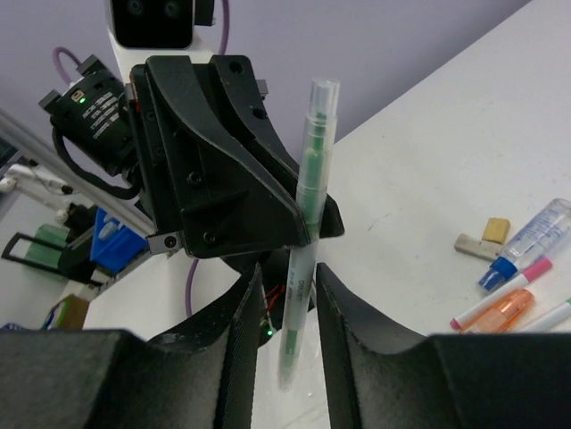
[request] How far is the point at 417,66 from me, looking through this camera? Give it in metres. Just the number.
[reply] 0.728
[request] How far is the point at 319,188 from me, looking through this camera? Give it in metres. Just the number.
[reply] 0.113
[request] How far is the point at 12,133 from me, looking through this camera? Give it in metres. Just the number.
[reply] 0.597
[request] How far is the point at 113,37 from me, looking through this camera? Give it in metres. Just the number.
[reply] 0.181
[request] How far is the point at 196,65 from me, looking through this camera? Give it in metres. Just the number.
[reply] 0.179
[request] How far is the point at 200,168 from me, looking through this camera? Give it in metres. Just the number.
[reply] 0.167
